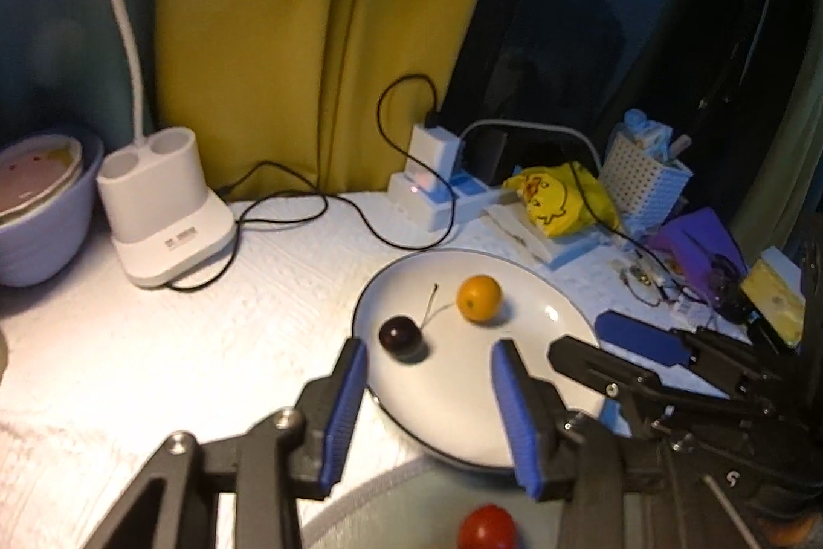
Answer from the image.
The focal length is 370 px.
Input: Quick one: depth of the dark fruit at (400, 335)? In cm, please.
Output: Approx. 22.1 cm
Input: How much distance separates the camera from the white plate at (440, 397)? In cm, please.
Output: Approx. 21.6 cm
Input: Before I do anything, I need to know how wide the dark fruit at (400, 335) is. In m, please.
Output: Approx. 0.029 m
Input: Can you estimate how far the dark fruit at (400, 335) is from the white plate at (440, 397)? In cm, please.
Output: Approx. 4.6 cm
